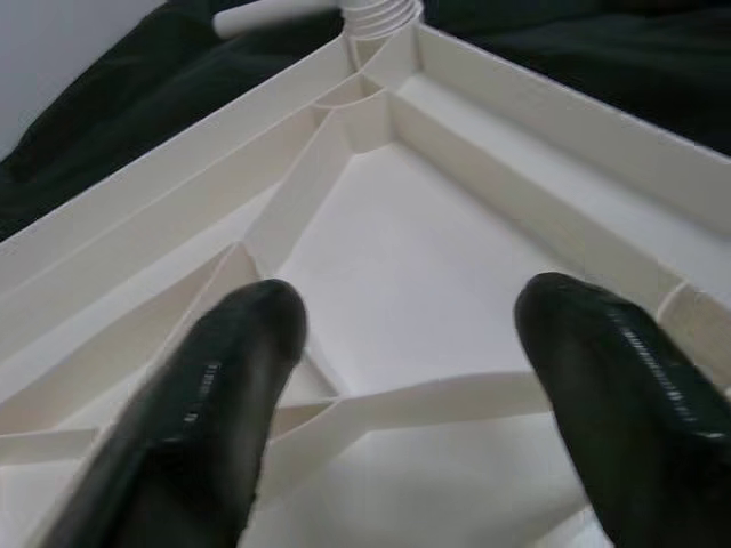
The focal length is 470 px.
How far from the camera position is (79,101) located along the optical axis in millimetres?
438

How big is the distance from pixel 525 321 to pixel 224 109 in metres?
0.229

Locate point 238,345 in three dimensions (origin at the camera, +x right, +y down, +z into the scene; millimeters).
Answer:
(-20, 11, 70)

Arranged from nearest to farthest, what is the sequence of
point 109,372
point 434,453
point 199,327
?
point 199,327 < point 434,453 < point 109,372

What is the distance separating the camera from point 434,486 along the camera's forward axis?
5.72 inches

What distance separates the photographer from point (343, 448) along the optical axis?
162mm

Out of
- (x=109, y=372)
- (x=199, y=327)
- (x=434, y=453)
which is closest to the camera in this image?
(x=199, y=327)

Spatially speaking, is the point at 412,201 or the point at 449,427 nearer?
the point at 449,427

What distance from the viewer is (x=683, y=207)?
176 mm

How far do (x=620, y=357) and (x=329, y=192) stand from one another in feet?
0.666

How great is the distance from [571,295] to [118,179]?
25.2cm

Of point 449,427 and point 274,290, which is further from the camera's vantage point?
point 449,427

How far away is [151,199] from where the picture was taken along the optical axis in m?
0.259

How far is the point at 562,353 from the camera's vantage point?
3.18 inches

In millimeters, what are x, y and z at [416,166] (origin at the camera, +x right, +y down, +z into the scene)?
(27, -59, 247)

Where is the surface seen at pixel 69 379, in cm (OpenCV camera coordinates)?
(-13.4, 4.7, 20.3)

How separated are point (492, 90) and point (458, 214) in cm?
7.7

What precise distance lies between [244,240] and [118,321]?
0.069 m

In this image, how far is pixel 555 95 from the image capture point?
211 millimetres

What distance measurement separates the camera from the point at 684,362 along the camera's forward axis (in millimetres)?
62

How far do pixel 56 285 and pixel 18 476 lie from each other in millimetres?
93

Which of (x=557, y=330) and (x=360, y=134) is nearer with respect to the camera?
(x=557, y=330)

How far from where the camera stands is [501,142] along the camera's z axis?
0.232 m
